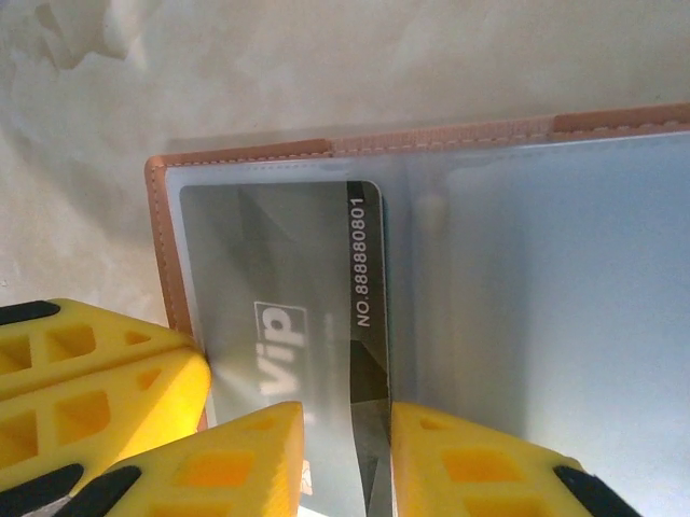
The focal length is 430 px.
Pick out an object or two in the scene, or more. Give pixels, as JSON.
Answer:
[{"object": "clear sleeve", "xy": [519, 280]}]

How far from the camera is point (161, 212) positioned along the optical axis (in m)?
0.120

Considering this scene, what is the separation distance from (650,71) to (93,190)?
15.4cm

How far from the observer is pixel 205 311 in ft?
0.369

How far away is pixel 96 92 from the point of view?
5.16 inches

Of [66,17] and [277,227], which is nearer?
[277,227]

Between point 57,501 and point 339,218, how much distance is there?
0.074m

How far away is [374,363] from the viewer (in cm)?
9.1

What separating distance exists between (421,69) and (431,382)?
6.5 cm

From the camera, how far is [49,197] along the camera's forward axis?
0.517 ft

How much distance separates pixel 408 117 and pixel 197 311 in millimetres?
73

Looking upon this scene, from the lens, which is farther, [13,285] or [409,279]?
[13,285]

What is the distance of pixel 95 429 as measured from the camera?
9.6 cm

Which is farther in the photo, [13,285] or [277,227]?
[13,285]

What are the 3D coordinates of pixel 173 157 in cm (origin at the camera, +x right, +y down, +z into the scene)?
(-4.9, -3.0, 12.0)

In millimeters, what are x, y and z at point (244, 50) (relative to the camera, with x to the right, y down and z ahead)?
(-24, -51, 101)

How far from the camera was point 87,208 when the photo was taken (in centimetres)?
14.7

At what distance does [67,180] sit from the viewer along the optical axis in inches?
5.87
